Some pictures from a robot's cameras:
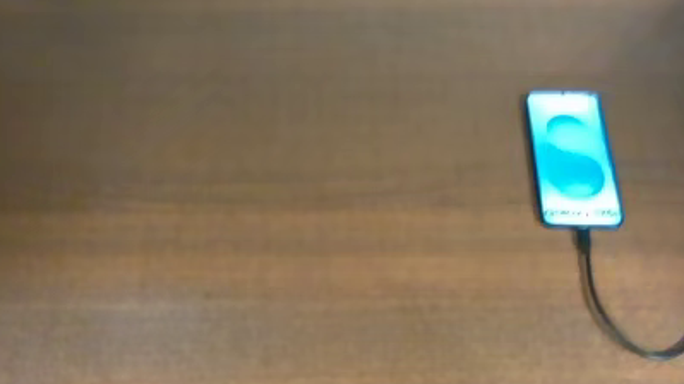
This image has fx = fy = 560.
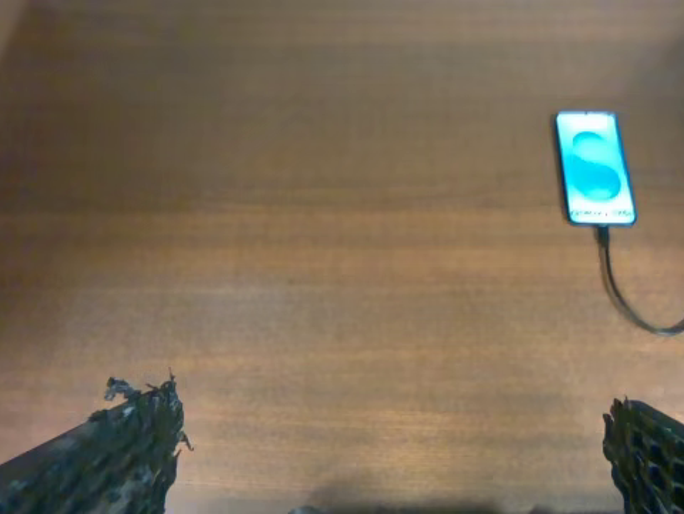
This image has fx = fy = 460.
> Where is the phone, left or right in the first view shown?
Right.
